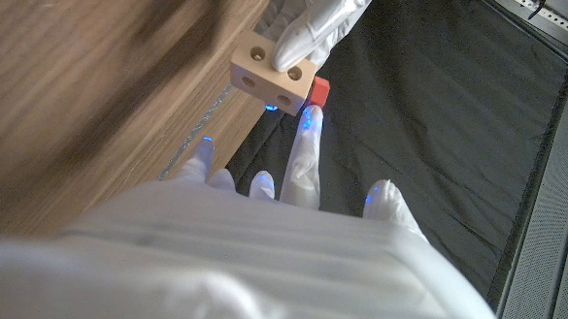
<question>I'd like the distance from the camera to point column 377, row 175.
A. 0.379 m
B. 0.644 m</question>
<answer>B. 0.644 m</answer>
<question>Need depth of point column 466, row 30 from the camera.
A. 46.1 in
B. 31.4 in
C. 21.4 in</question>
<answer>B. 31.4 in</answer>
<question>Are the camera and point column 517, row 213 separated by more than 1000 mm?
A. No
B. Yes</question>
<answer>A. No</answer>
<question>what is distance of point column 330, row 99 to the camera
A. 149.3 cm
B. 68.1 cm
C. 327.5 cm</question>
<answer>B. 68.1 cm</answer>
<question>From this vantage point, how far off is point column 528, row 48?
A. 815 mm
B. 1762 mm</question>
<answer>A. 815 mm</answer>
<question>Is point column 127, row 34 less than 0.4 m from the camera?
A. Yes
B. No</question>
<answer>A. Yes</answer>
